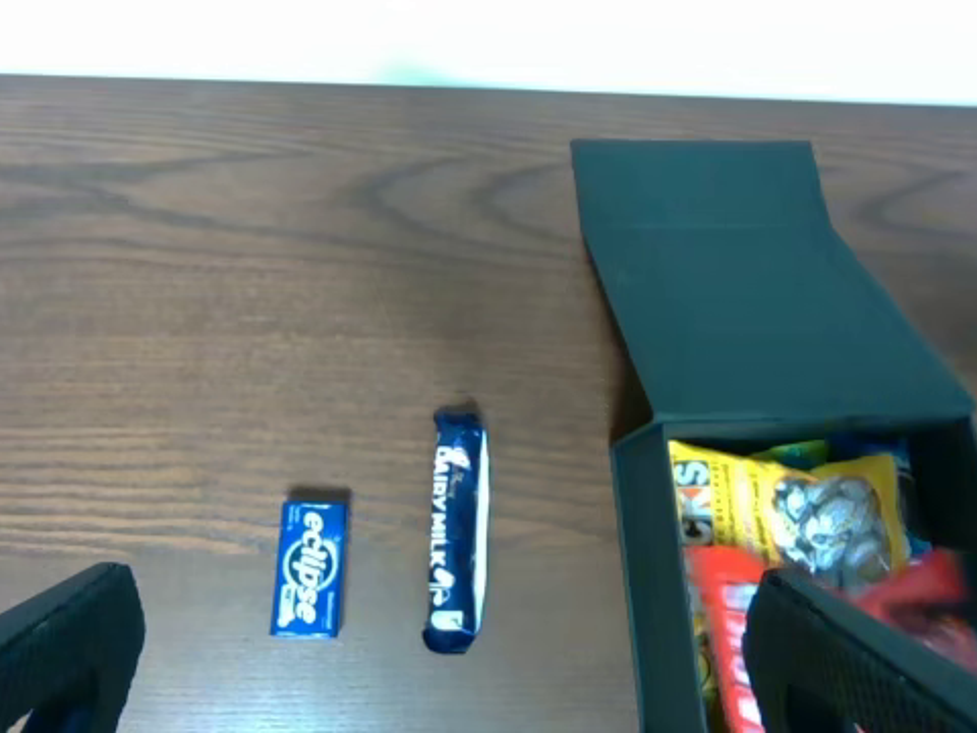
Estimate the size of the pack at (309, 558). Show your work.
Actual size ≈ 7.6 cm
Opposite edges: (305, 636), (313, 501)
Size in pixels = √((313 − 305)² + (636 − 501)²) = 135 px
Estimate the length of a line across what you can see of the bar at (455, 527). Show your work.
Actual size ≈ 3.6 cm
Opposite edges: (430, 526), (487, 529)
Size in pixels = √((487 − 430)² + (529 − 526)²) = 57 px
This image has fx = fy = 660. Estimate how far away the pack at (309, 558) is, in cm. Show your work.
Depth = focal length × actual size / size in pixels = 660 × 7.6 / 135 = 37.2 cm
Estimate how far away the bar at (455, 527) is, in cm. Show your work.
Depth = focal length × actual size / size in pixels = 660 × 3.6 / 57 = 41.7 cm
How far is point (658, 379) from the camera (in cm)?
39.0
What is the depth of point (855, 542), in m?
0.39
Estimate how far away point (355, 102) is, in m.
0.51
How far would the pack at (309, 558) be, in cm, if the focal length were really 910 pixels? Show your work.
Depth = focal length × actual size / size in pixels = 910 × 7.6 / 135 = 51.2 cm
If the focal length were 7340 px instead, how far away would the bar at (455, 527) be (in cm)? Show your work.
Depth = focal length × actual size / size in pixels = 7340 × 3.6 / 57 = 463.6 cm
